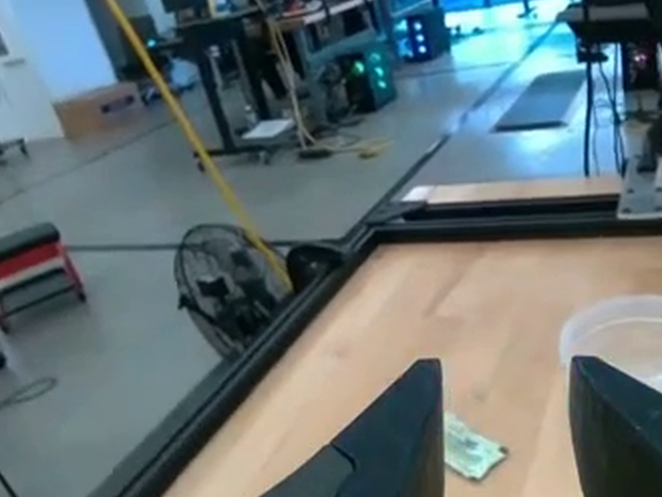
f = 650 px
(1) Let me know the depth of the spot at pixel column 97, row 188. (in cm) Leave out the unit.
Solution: 511
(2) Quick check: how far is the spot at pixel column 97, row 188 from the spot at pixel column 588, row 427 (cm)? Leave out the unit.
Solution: 533
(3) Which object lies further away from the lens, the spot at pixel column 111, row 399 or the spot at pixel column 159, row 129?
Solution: spot at pixel column 159, row 129
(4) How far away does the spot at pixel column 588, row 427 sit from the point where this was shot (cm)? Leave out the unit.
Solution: 9
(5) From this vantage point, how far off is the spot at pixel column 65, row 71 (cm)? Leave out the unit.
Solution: 642
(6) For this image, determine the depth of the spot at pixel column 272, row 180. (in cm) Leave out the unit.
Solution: 419
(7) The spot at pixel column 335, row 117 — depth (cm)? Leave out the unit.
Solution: 514
